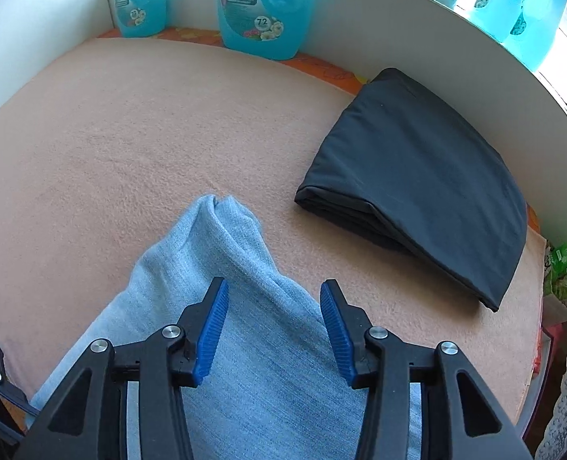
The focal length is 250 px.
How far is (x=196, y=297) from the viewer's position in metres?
0.122

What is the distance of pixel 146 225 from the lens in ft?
0.592

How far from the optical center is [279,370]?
0.118 m

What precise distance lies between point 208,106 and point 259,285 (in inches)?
8.66

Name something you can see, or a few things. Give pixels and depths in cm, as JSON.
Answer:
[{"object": "pink blanket", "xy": [110, 148], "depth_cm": 21.0}, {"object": "dark folded pants", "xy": [425, 176], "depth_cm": 20.5}]

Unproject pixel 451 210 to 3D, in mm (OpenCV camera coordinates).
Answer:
(155, -16, 192)

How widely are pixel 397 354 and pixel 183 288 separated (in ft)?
0.348

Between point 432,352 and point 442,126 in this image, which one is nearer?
point 432,352

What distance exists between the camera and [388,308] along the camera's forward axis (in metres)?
0.182

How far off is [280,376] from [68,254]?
0.197m

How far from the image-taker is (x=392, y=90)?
25.4 cm

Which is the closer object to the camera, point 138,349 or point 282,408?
point 138,349

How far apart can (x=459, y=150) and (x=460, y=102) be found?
0.125 meters

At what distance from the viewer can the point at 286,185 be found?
215mm

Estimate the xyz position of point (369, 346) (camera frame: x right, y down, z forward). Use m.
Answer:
(0.030, 0.041, 0.077)

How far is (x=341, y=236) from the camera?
7.93 inches

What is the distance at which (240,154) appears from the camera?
22.4cm

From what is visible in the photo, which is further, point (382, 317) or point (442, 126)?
point (442, 126)
